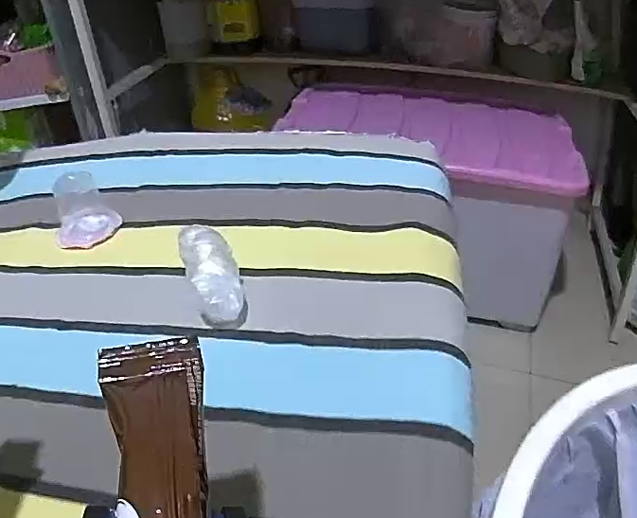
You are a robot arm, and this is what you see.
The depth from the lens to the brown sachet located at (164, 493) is 0.11 m.
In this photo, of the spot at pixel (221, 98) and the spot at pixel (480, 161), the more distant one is the spot at pixel (221, 98).
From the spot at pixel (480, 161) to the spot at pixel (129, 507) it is 0.87 m.
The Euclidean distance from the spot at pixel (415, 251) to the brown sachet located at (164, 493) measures 0.25 m.
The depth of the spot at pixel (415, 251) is 0.34 m.
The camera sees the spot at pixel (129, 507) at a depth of 0.11 m.
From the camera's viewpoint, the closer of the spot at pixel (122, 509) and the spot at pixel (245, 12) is the spot at pixel (122, 509).
